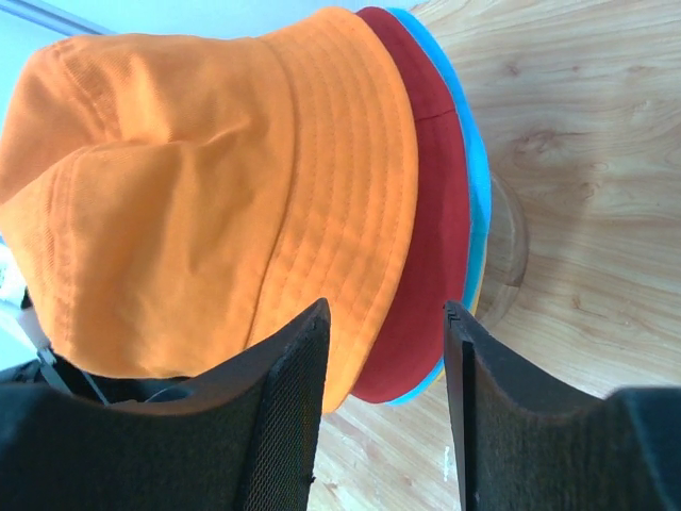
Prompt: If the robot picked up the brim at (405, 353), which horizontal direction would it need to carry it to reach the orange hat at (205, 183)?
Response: left

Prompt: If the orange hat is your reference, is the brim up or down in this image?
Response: down

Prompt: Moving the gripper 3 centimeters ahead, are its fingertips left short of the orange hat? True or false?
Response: true

